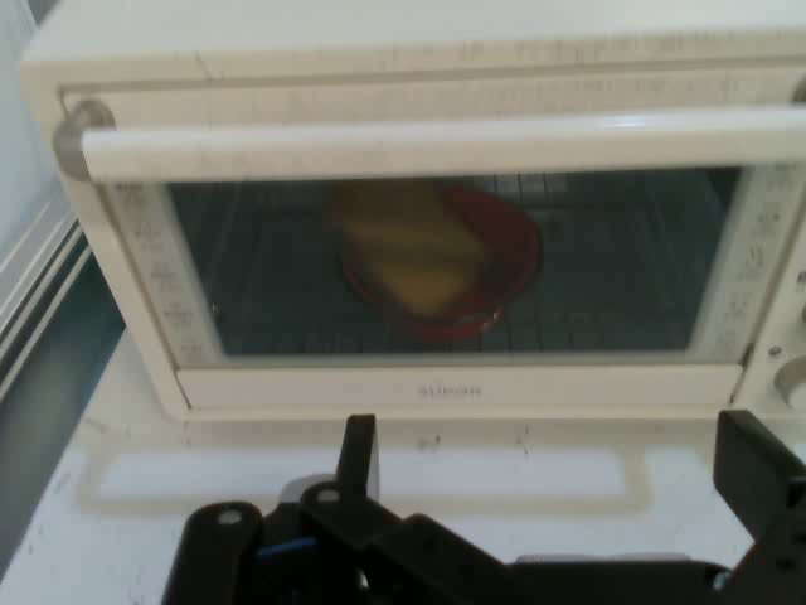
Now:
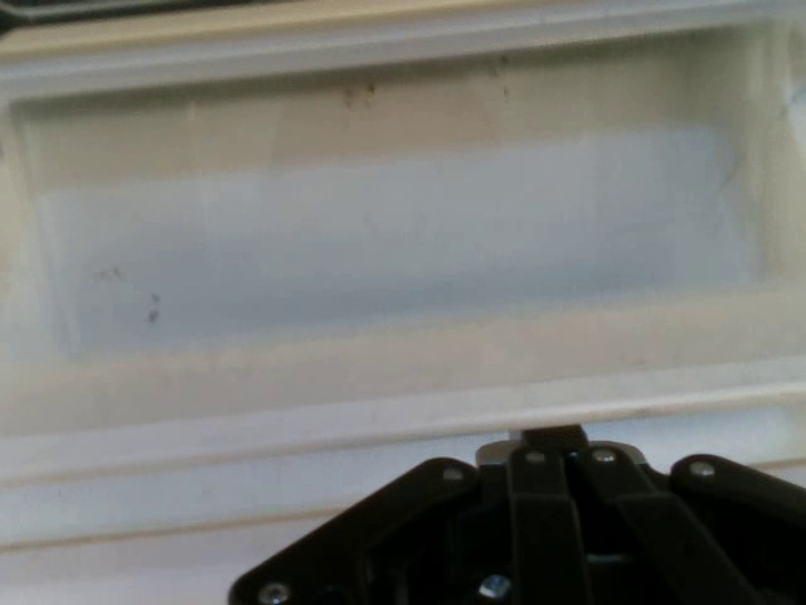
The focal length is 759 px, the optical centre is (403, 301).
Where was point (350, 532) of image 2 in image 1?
on the gripper
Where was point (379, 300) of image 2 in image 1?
out of view
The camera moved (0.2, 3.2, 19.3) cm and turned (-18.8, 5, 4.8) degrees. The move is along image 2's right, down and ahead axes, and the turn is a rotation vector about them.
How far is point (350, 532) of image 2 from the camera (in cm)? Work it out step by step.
Same point in image 1: it moves with the camera, so can't triangulate
Depth by eye ≈ 11.7 cm
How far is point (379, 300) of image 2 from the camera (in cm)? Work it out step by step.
Same point in image 1: out of view, so can't triangulate
Depth by eye ≈ 34.4 cm
